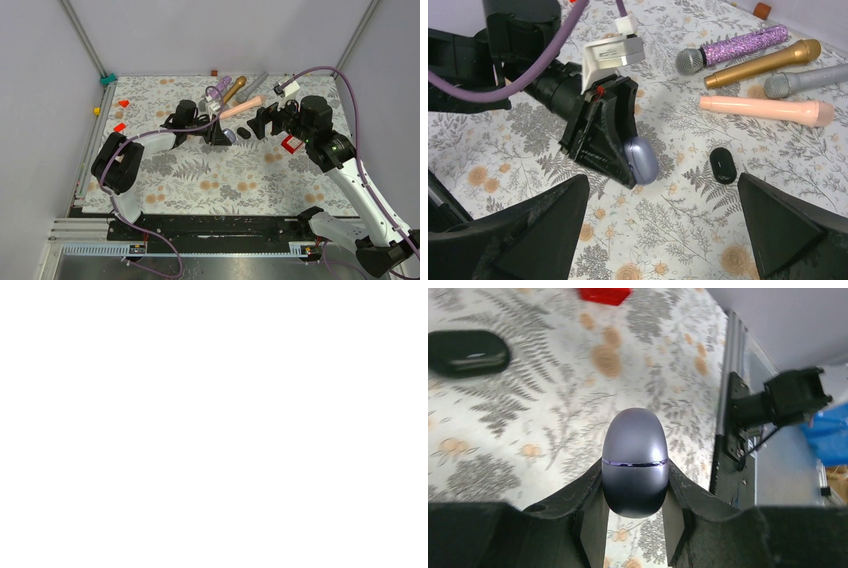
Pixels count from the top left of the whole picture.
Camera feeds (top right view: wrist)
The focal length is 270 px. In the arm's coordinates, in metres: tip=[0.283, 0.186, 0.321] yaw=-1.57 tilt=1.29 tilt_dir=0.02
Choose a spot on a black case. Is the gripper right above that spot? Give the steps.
Black case: at (723, 164)
Where the gripper would land: (684, 235)
Offset right in the picture ≈ 0.071 m
Offset up in the picture ≈ 0.112 m
Picture right, in the arm's axes = (cos(yaw), sin(yaw)) = (cos(-1.57), sin(-1.57)) = (0.001, -1.000)
Picture up, in the arm's axes = (-sin(yaw), cos(yaw)) = (1.000, 0.001)
Move = offset right × picture right + offset up × picture up = 0.071 × (0.001, -1.000) + 0.112 × (1.000, 0.001) = (0.112, -0.071) m
Goal = tip + move = (0.283, 0.186) + (0.112, -0.071) = (0.395, 0.115) m
Length of the move = √(0.112² + (-0.071)²) = 0.133 m
Lined up (within 0.02 m)? 0.133 ≥ 0.02, so no
